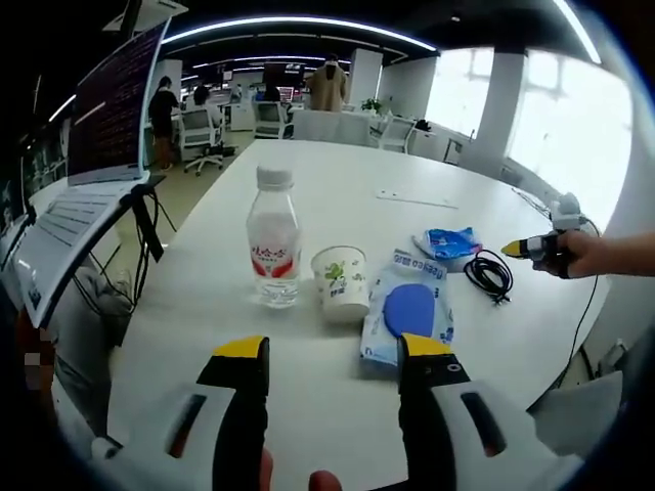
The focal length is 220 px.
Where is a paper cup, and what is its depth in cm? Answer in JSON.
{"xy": [341, 282], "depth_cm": 23.6}
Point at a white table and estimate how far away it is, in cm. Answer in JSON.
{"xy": [328, 184], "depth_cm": 57.1}
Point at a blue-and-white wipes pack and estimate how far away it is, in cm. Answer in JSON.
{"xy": [406, 312], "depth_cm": 26.3}
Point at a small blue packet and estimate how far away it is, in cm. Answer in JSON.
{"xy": [447, 242], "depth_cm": 37.3}
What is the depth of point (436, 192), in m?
0.668
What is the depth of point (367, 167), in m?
0.754
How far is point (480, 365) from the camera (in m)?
0.209
